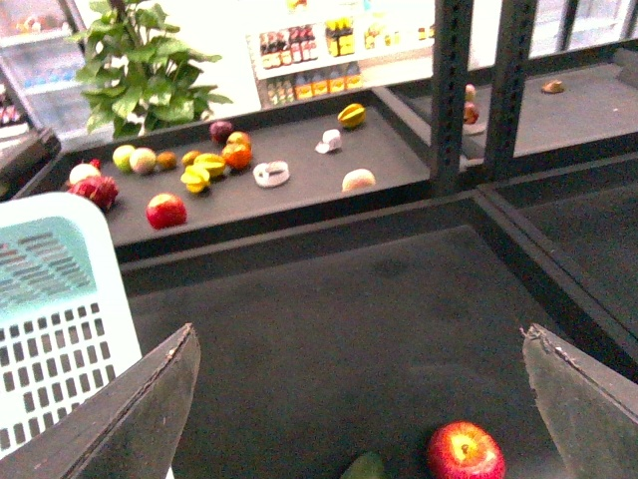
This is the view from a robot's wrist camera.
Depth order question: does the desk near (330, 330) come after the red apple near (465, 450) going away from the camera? Yes
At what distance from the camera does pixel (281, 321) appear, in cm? Pixel (281, 321) sits about 70.3cm away.
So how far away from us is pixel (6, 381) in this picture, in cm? 37.8cm, roughly.
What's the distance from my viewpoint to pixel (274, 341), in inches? That's 26.4in.
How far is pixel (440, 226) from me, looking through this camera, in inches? Close to 33.1in.
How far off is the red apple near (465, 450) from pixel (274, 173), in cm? About 90.9cm, straight-line.
